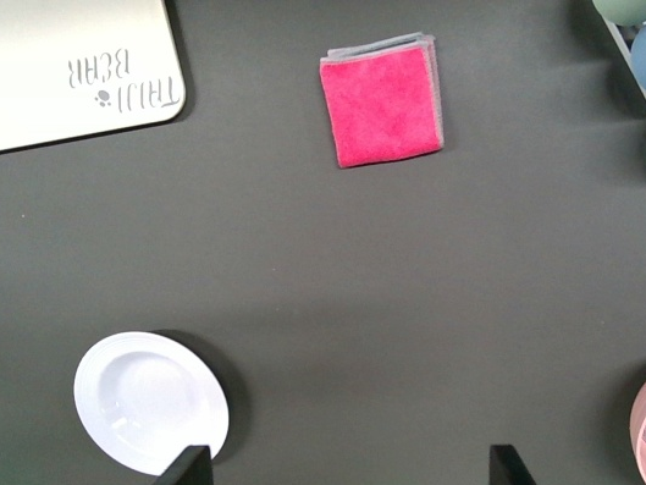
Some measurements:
1. To reach the red cloth near column 382, row 94 in this image, which way should the plate near column 148, row 400 go vertically?
up
2. With the plate near column 148, row 400 as reference, answer right or left: where is the red cloth near column 382, row 94 in the image?
right
3. Fingers open to 2 in. Is the red cloth near column 382, row 94 too wide for them?
yes
